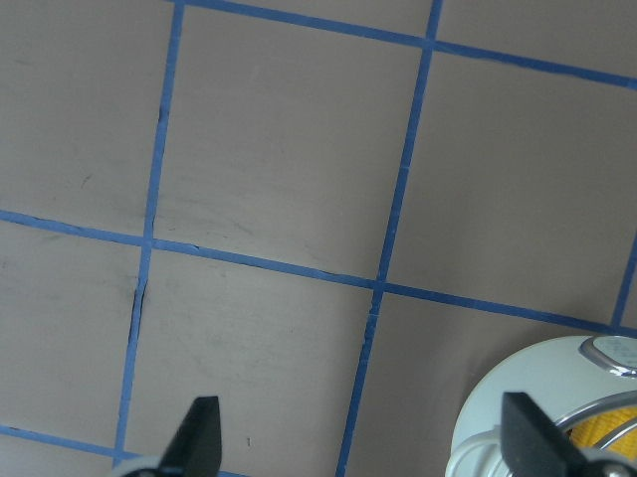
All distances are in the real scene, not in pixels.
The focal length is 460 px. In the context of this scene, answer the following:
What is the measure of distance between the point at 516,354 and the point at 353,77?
0.305 m

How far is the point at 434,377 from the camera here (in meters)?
0.471

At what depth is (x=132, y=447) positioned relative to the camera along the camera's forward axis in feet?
1.621

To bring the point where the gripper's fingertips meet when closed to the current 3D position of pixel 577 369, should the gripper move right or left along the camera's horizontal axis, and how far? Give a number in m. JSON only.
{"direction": "right", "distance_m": 0.195}

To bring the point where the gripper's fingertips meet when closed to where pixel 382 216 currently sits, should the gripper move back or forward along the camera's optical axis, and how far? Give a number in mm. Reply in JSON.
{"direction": "forward", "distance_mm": 293}

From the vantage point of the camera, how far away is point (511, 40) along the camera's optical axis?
428mm

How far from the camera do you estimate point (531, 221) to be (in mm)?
448

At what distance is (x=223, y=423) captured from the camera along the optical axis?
0.486m

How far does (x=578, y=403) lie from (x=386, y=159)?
0.851 feet

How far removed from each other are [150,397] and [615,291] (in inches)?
19.14

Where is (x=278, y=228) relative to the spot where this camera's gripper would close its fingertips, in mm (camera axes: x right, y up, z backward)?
(-56, 68, -298)

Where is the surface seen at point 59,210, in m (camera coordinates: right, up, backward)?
(-0.266, 0.028, -0.464)

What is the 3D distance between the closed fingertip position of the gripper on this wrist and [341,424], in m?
0.350

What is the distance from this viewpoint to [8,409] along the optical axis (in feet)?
1.620

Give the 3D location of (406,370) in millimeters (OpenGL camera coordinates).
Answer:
(86, -136, -472)

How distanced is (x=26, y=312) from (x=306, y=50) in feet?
1.285

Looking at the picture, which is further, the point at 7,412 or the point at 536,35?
the point at 7,412

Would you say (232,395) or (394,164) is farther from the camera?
(232,395)

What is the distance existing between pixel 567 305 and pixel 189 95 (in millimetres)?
425

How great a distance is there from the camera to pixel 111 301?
0.474 metres

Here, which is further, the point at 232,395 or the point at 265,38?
the point at 232,395

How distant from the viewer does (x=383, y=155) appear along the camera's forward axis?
446mm

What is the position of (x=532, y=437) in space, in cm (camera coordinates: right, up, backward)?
(5.6, -5.3, -12.2)

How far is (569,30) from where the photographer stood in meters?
0.425

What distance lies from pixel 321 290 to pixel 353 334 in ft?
0.183
